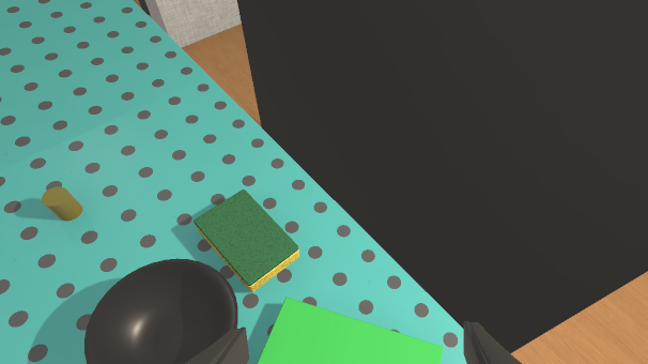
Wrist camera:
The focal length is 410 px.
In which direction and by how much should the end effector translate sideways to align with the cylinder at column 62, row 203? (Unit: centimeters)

left 33.1 cm

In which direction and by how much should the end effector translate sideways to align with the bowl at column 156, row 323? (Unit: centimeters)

left 21.7 cm

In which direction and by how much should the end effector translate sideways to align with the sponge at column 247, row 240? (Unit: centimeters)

left 13.9 cm

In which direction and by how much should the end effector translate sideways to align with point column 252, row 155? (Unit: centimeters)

left 16.3 cm

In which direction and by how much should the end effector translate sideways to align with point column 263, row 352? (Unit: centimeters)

left 10.6 cm

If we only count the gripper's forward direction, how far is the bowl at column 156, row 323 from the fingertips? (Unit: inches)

9.5 in

